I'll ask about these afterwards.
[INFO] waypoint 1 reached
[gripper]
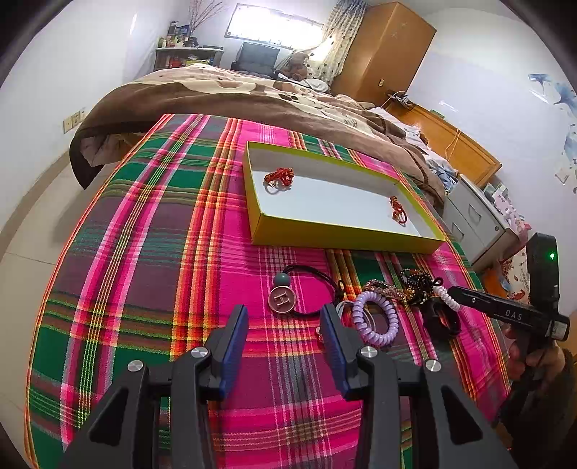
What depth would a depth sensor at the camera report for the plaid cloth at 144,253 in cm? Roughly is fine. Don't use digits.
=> fifteen centimetres
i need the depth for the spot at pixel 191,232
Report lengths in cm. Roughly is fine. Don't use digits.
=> eighteen centimetres
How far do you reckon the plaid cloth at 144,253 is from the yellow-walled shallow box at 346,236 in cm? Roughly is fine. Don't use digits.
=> eighteen centimetres
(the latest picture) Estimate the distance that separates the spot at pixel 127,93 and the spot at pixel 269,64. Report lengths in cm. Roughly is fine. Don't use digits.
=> two hundred twenty-seven centimetres
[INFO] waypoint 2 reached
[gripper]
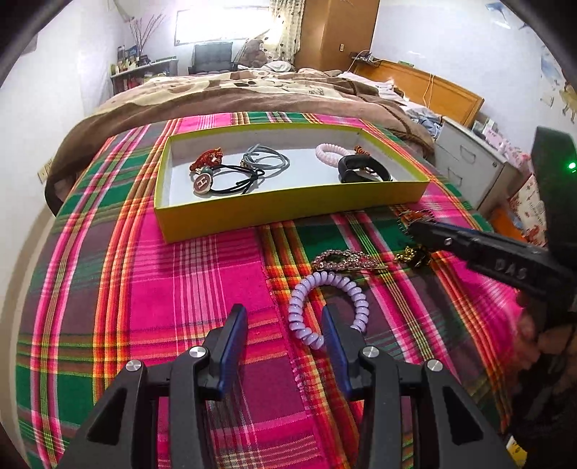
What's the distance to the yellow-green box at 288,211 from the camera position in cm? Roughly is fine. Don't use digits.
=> seventeen centimetres
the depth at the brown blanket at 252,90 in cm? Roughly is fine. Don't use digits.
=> seventy-five centimetres
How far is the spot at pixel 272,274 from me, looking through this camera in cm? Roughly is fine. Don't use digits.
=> fifteen centimetres
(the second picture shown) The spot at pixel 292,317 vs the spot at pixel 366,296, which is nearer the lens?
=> the spot at pixel 292,317
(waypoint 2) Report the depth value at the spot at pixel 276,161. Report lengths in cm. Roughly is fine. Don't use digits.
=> twenty-four centimetres
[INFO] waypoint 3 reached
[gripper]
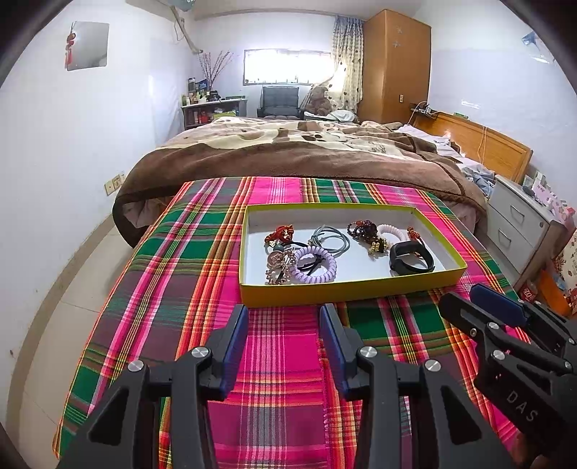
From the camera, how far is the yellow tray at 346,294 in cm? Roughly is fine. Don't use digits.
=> twenty-one centimetres
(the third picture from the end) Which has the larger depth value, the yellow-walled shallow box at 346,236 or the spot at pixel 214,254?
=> the yellow-walled shallow box at 346,236
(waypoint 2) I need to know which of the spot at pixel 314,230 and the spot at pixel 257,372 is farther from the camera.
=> the spot at pixel 314,230
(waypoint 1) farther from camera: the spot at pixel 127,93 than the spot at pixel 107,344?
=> yes
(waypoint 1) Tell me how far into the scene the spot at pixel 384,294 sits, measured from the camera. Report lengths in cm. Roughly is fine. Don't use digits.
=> nineteen centimetres
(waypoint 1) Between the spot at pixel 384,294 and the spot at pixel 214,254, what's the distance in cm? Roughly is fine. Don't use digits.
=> sixteen centimetres
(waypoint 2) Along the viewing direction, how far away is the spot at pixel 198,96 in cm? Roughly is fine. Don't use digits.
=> sixty-two centimetres
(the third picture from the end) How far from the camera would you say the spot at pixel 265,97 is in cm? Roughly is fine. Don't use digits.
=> seventy-four centimetres
